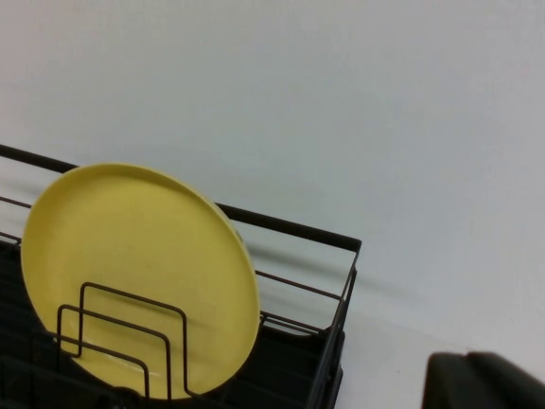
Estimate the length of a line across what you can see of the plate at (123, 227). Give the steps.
Actual size ~ 20.1 cm
Edge pixels: (57, 180), (227, 378)
Size in the image = sqrt((227 - 57)**2 + (378 - 180)**2) = 261 px
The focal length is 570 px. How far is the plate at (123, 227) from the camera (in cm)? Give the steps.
Distance from the camera = focal length * actual size / size in the image = 570 * 20.1 / 261 = 43.9 cm
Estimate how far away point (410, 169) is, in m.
0.513
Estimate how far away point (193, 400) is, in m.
0.463
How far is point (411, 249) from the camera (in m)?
0.546
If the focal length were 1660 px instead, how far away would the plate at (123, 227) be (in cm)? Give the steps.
Distance from the camera = focal length * actual size / size in the image = 1660 * 20.1 / 261 = 127.8 cm
